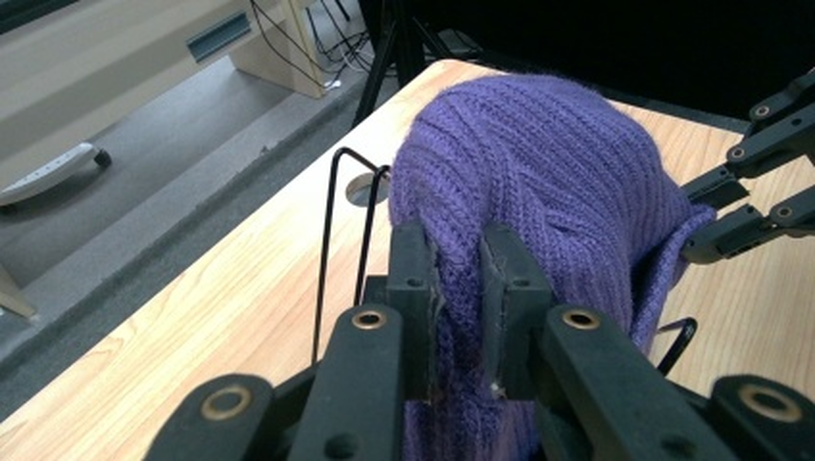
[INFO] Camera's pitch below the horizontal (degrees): 51
